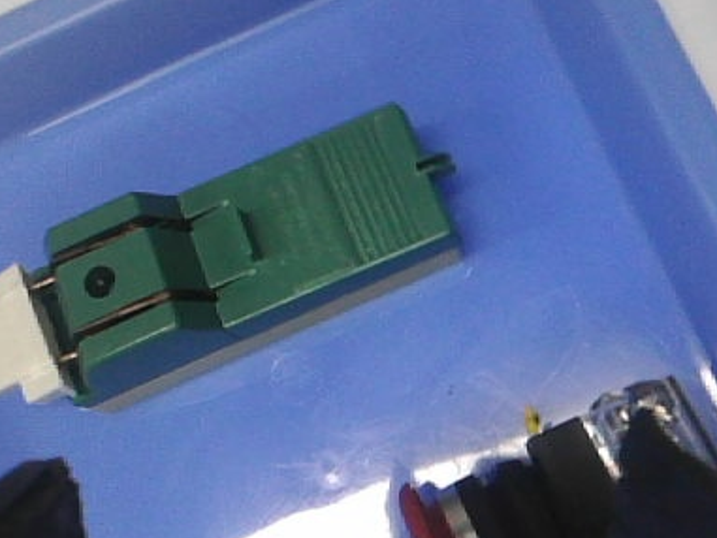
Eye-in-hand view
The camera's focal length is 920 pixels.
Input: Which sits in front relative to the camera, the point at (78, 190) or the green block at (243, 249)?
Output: The green block at (243, 249)
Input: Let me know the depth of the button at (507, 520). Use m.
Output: 0.223 meters
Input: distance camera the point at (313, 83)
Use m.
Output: 0.293 meters
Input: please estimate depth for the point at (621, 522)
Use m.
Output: 0.117 meters
